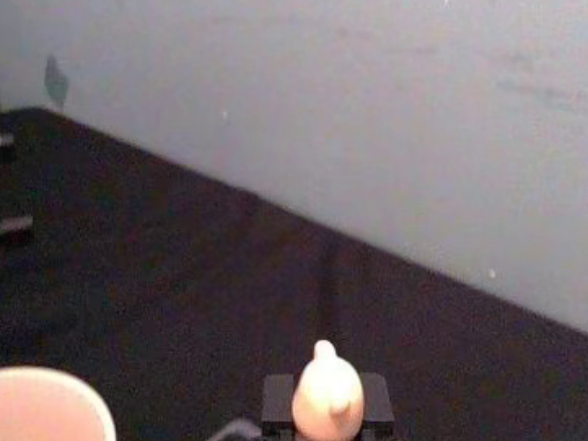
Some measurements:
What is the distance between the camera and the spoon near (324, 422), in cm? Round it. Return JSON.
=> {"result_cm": 14}
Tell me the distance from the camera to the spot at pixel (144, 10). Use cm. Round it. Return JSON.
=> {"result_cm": 63}
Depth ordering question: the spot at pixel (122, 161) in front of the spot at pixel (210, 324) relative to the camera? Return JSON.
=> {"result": false}
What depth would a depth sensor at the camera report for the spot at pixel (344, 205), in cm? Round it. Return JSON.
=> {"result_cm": 55}
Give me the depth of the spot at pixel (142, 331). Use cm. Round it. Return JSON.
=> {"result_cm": 46}
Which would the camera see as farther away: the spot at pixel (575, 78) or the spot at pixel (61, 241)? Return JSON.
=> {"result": "spot at pixel (61, 241)"}
